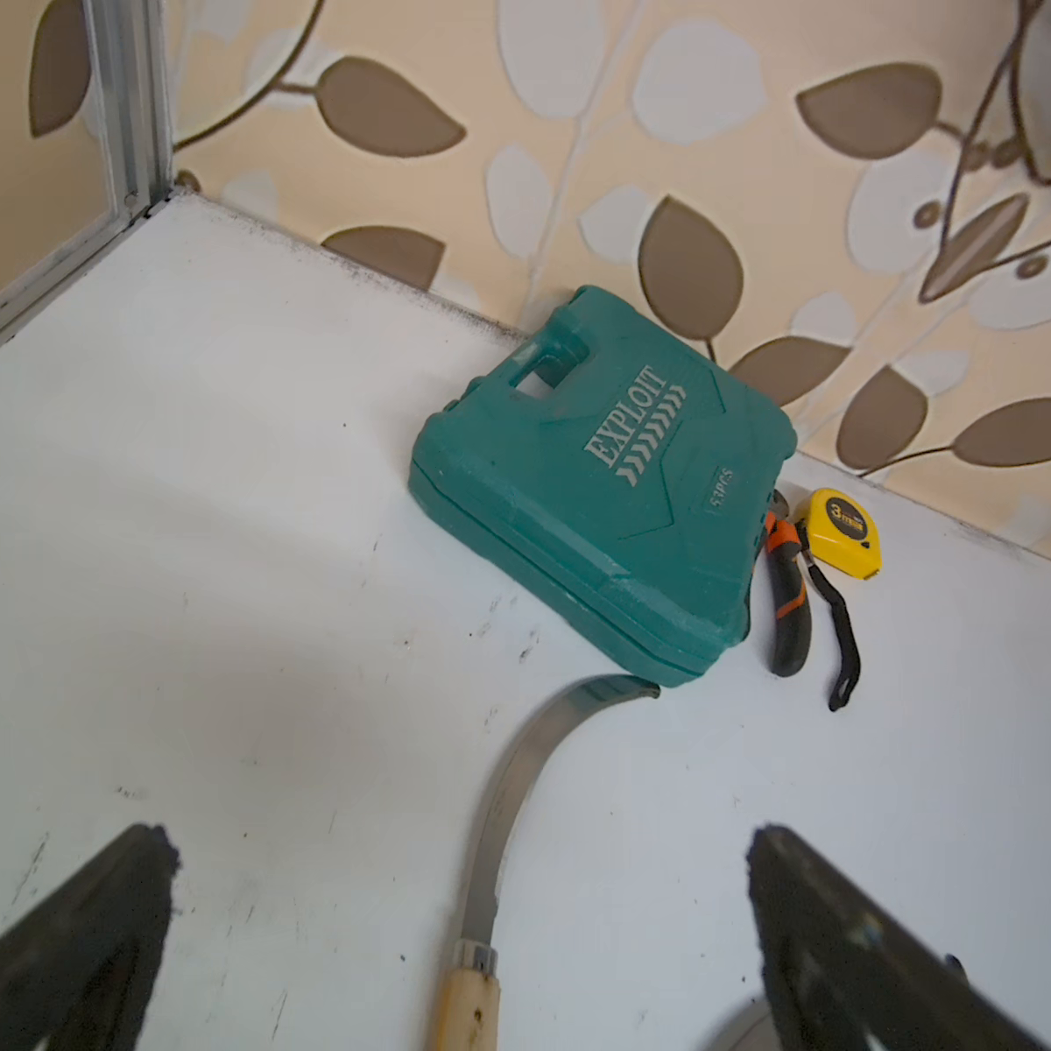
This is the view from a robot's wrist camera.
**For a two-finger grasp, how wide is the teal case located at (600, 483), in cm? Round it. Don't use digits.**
Eighteen centimetres

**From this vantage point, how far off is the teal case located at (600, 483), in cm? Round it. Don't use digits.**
Thirty-two centimetres

